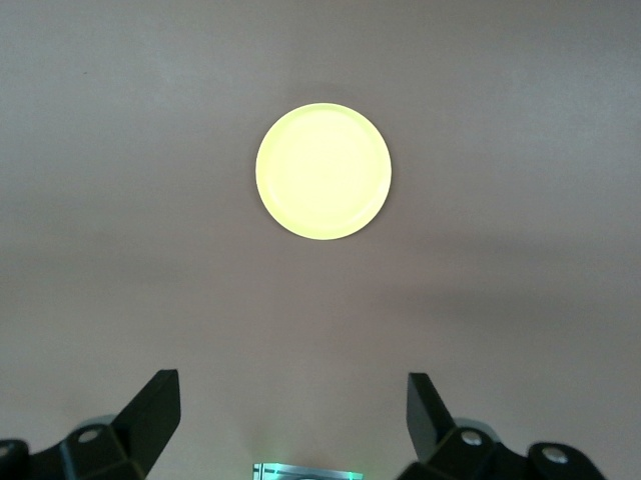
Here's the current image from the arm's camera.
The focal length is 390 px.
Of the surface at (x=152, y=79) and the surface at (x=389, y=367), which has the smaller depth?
surface at (x=152, y=79)
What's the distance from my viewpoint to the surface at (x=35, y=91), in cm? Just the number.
53.6
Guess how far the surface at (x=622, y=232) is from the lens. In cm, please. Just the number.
55.1
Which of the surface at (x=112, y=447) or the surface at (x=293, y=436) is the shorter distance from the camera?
surface at (x=112, y=447)
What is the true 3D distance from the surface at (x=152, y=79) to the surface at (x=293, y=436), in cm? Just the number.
60.3
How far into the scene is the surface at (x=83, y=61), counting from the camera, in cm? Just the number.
52.4
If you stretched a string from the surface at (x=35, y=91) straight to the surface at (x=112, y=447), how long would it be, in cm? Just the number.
61.4
